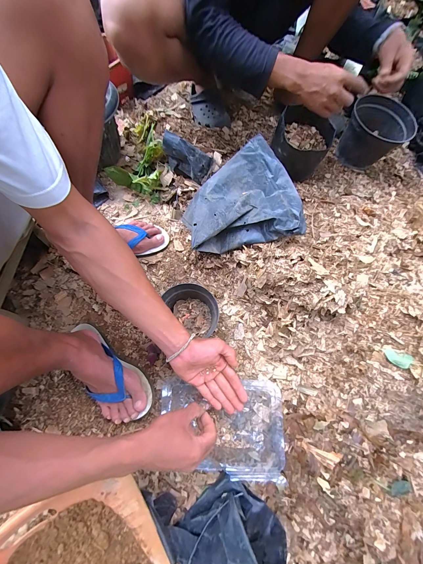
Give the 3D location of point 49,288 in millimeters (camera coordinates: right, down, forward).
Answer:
(-418, 16, 607)

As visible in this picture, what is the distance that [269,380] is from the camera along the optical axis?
0.51m

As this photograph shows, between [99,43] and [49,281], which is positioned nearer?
[99,43]

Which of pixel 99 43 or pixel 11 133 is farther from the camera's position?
pixel 99 43

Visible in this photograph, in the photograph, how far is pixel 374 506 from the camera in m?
0.42

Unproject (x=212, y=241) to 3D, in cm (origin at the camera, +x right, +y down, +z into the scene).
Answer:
(0.3, -9.8, 57.7)

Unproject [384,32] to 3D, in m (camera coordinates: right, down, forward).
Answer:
(0.411, -0.591, 0.559)

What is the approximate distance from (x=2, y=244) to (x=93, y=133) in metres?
0.26

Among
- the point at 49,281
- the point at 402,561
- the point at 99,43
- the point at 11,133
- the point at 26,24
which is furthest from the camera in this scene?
the point at 49,281

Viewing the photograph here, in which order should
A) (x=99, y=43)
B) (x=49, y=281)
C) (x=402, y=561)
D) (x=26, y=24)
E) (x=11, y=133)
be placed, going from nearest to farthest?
(x=11, y=133), (x=26, y=24), (x=99, y=43), (x=402, y=561), (x=49, y=281)

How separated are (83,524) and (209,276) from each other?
52.0cm

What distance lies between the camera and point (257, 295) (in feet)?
1.78

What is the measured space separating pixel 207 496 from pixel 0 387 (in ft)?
1.30

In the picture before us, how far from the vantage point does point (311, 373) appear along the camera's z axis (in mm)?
514

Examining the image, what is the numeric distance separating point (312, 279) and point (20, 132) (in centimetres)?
48.7

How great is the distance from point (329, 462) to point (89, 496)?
44.6 cm

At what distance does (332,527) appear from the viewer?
1.456 feet

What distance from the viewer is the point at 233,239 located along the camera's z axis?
1.836 ft

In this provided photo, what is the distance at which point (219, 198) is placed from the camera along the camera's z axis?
0.59 metres

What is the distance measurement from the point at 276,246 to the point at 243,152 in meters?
0.24

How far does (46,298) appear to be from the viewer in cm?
60.0

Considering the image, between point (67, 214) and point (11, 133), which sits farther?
point (67, 214)

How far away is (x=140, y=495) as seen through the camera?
1.357 ft
